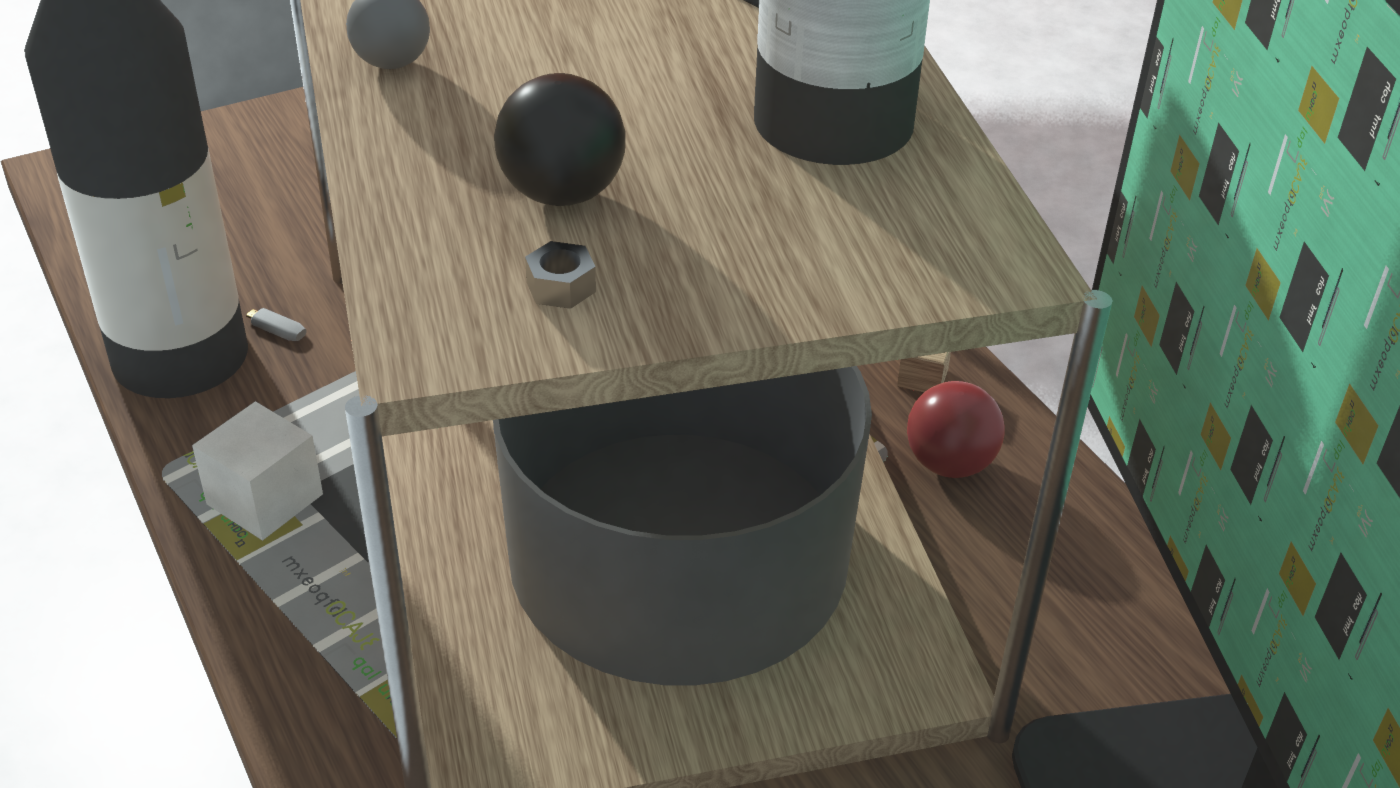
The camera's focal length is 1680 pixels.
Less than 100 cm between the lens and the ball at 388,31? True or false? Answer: True.
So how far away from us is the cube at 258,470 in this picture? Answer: Approx. 96.0 cm.
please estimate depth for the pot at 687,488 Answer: Approx. 99.7 cm.
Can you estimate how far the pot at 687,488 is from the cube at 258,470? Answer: Approx. 24.8 cm.
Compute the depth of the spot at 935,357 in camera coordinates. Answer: Approx. 108.2 cm.
